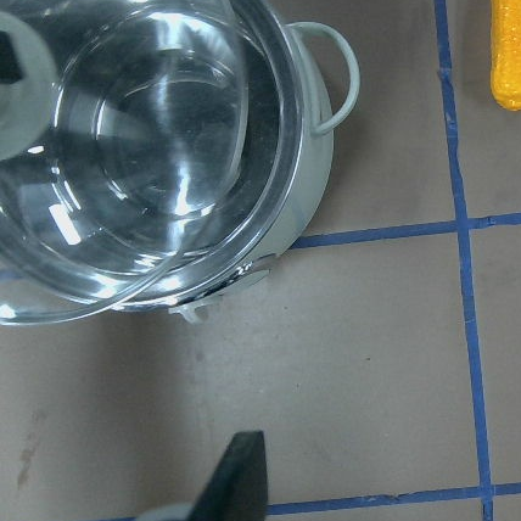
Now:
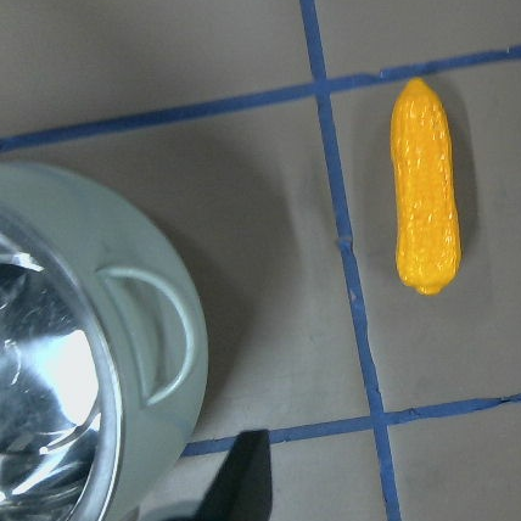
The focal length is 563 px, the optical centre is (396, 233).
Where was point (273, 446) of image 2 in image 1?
[372, 242]
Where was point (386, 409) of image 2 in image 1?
[469, 215]
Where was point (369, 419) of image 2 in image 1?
[454, 223]
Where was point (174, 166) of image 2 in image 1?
[309, 1]
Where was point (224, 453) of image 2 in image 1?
[331, 246]
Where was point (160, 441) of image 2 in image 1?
[307, 185]
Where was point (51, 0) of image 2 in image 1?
out of view
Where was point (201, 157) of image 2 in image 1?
out of view
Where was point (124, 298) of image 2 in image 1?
[302, 50]
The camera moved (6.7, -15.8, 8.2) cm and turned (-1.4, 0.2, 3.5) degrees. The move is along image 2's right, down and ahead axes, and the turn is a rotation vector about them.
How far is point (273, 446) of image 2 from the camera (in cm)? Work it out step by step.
In image 1: (372, 242)
Lens distortion: small
Without the rotation = (372, 242) rotated by (1.4, -0.2, -3.5) degrees = (370, 230)
Shift in y = 230 - 446 = -216 px
Pixels from centre = 230 - 233 = -3 px
Depth = (focal length * move down - pixels from centre * move ahead) / shift = (563 * (-15.8) - (-3) * 8.2) / (-216) = (-8895.4 - (-24.6)) / (-216) = -8870.8 / (-216) = 41.1 cm
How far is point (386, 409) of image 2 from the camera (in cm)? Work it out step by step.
In image 1: (469, 215)
Lens distortion: small
Without the rotation = (469, 215) rotated by (1.4, -0.2, -3.5) degrees = (465, 197)
Shift in y = 197 - 409 = -212 px
Pixels from centre = 197 - 233 = -36 px
Depth = (focal length * move down - pixels from centre * move ahead) / shift = (563 * (-15.8) - (-36) * 8.2) / (-212) = (-8895.4 - (-295.2)) / (-212) = -8600.2 / (-212) = 40.6 cm
